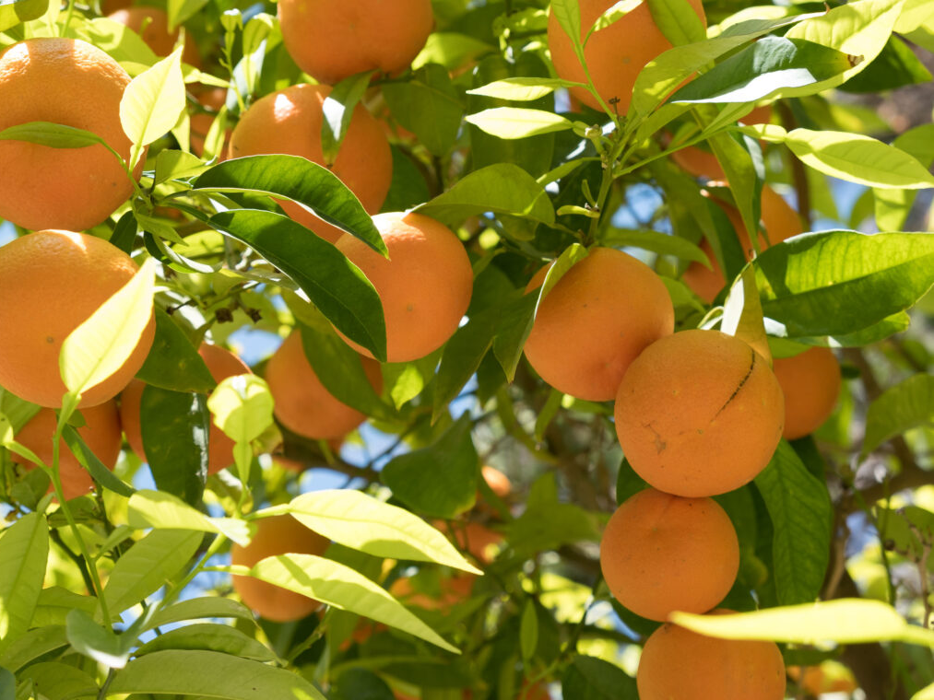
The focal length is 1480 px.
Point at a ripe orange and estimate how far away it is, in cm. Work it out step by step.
Position in the image: (38, 166)
Endpoints: (41, 38), (50, 227)
Size in pixels = √((50 - 41)² + (227 - 38)²) = 189 px
Actual size ≈ 8.1 cm
Depth = focal length · actual size / size in pixels = 1480 · 8.1 / 189 = 63.4 cm
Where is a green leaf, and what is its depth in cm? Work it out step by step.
Position in the image: (343, 592)
Endpoints: (266, 558), (457, 651)
Size in pixels = √((457 - 266)² + (651 - 558)²) = 212 px
Actual size ≈ 7.8 cm
Depth = focal length · actual size / size in pixels = 1480 · 7.8 / 212 = 54.5 cm
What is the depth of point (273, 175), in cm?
61.2
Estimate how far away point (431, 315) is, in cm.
64.3
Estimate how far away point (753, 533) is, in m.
0.757
